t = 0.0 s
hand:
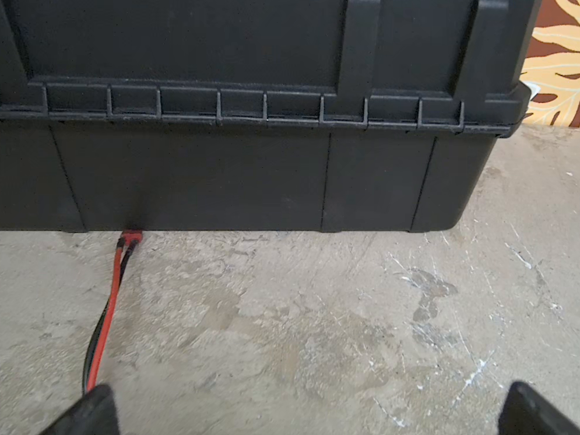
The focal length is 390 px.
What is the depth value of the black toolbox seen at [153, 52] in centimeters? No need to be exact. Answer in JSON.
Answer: {"estimate_cm": 21}
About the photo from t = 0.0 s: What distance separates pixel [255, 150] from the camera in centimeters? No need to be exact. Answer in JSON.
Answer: {"estimate_cm": 24}
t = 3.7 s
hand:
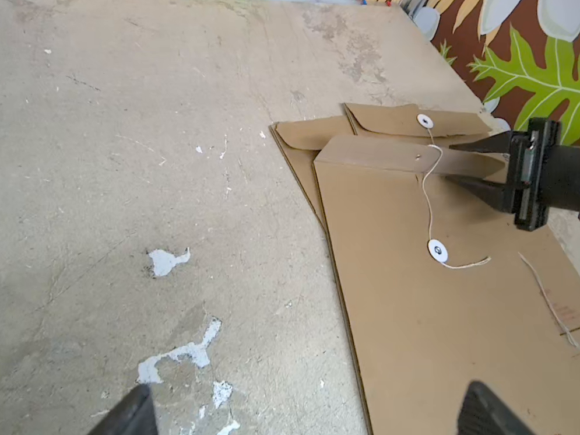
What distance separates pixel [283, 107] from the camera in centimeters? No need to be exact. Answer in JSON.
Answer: {"estimate_cm": 44}
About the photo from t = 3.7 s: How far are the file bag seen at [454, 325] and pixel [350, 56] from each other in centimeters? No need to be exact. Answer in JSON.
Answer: {"estimate_cm": 37}
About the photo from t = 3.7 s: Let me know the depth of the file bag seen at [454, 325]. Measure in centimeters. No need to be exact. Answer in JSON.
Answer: {"estimate_cm": 37}
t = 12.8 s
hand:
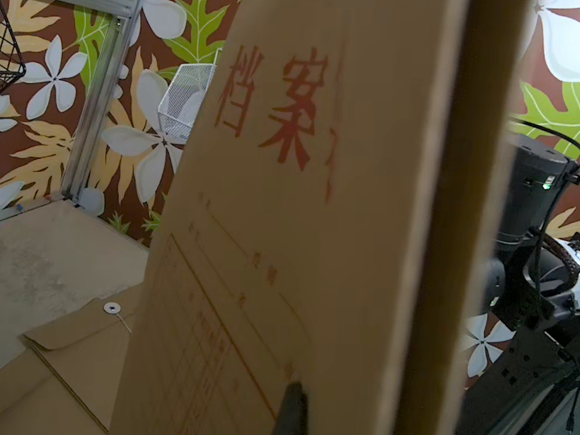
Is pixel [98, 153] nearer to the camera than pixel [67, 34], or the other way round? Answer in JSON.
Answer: {"estimate": "pixel [67, 34]"}
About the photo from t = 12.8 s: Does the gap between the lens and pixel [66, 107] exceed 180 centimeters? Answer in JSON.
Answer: {"estimate": false}
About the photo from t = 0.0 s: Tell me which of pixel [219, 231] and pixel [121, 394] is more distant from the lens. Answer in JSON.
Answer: {"estimate": "pixel [219, 231]"}
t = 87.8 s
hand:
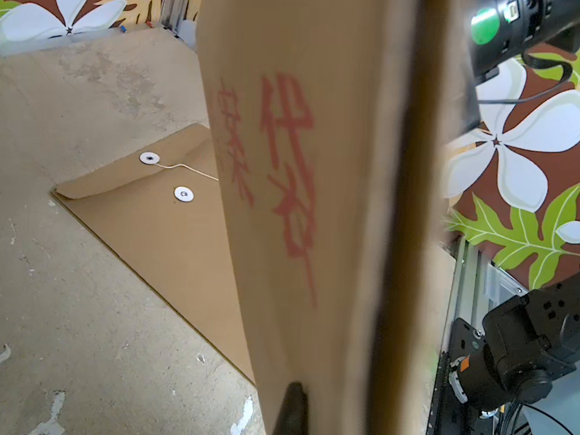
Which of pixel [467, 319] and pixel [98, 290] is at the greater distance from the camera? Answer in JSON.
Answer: {"estimate": "pixel [467, 319]"}
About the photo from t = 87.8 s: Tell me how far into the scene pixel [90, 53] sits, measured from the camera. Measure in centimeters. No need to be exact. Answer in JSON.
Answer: {"estimate_cm": 62}
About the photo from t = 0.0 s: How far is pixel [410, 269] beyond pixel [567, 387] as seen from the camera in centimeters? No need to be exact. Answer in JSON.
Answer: {"estimate_cm": 6}
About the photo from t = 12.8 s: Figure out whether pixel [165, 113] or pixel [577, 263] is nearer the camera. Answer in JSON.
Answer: {"estimate": "pixel [577, 263]"}
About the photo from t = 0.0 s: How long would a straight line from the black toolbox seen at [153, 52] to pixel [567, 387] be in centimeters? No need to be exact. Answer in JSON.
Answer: {"estimate_cm": 28}
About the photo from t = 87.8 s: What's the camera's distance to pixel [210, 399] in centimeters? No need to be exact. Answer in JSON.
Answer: {"estimate_cm": 39}
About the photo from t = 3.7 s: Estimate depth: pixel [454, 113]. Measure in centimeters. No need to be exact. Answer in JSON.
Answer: {"estimate_cm": 55}
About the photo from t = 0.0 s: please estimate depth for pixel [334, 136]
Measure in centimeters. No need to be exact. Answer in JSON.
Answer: {"estimate_cm": 23}
